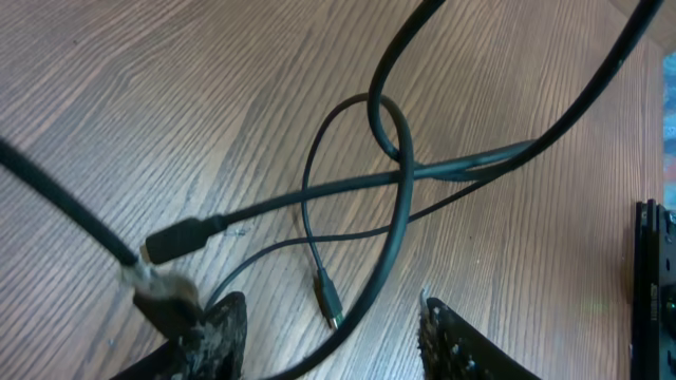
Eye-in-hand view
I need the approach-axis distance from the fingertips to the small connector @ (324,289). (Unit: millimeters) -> 135
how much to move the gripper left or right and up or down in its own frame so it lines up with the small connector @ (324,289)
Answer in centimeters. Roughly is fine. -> left by 1 and down by 11
